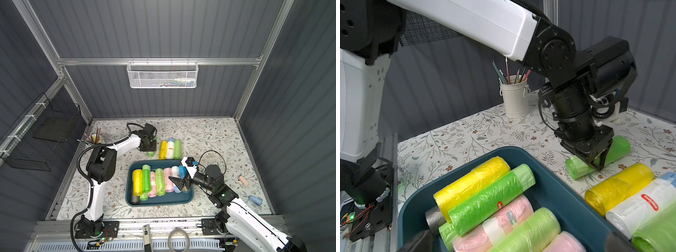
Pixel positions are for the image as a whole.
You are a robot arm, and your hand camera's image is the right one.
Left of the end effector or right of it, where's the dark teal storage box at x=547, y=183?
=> right
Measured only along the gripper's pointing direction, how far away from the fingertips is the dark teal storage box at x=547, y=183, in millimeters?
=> about 190 millimetres
